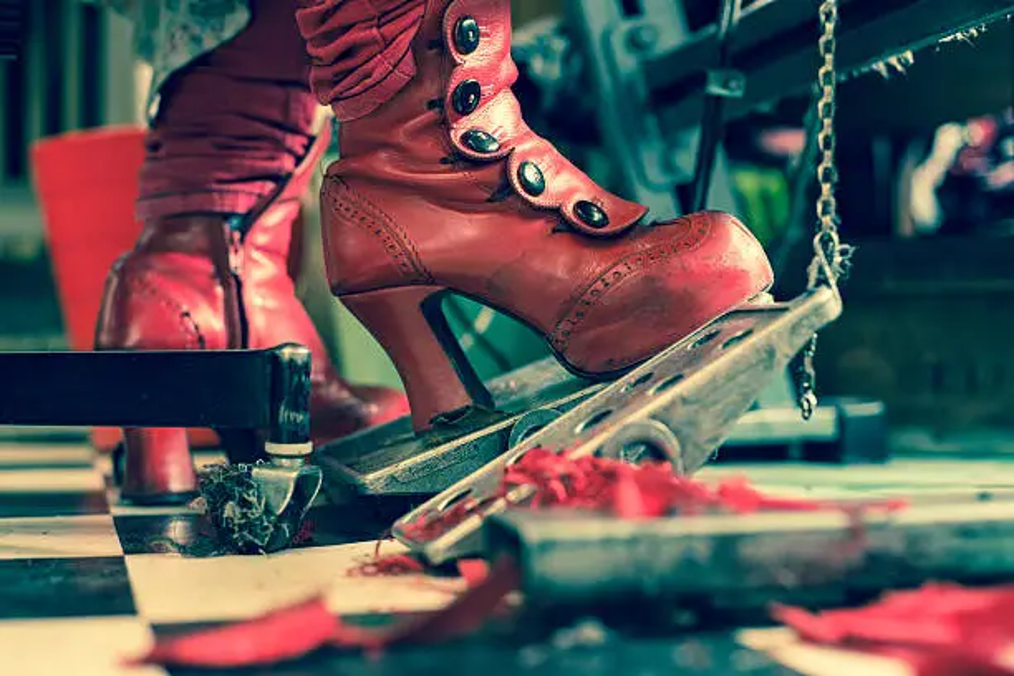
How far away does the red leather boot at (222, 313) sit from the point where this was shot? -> ~114.9 cm
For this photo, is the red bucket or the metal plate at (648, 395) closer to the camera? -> the metal plate
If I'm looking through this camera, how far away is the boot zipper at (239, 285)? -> ~115.1 cm
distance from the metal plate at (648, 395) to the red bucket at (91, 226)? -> ~76.4 cm
